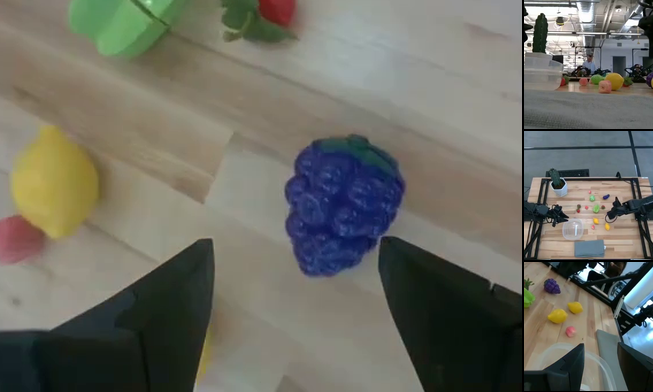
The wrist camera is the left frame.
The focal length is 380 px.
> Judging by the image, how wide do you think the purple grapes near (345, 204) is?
44 mm
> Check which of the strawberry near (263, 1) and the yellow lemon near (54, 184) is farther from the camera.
The yellow lemon
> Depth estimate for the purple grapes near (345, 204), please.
143 mm
